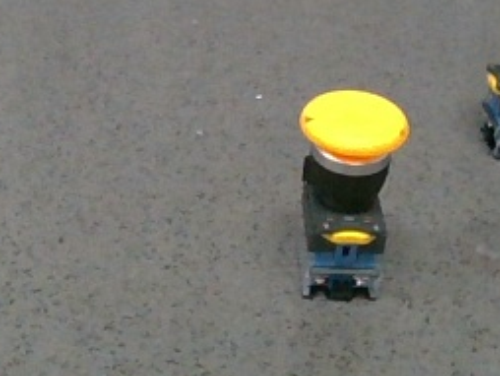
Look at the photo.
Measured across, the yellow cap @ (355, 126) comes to 3.8 cm.
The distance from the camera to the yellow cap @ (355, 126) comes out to 28.2 cm.
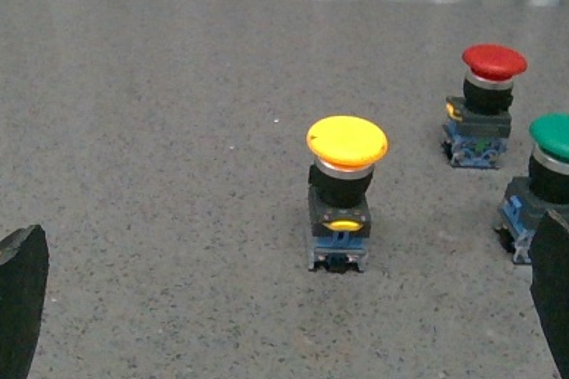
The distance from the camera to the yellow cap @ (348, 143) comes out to 28.2 cm.
